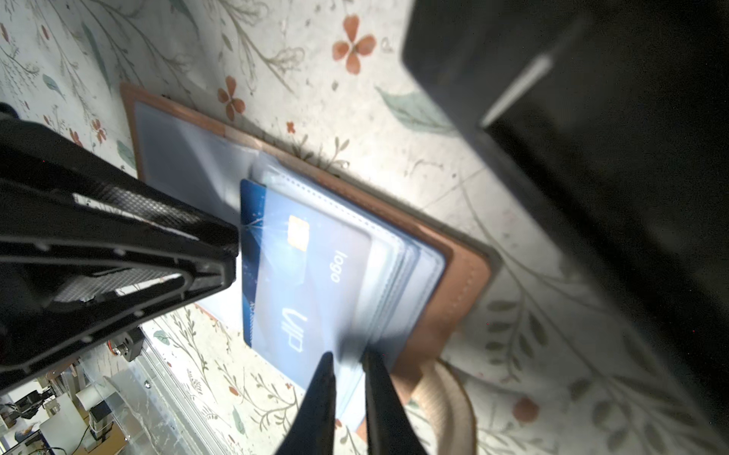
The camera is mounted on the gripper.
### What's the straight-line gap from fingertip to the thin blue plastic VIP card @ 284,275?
4.2cm

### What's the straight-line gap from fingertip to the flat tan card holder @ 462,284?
5.1cm

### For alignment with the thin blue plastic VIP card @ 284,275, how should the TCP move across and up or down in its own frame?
left 2.8cm, up 2.5cm

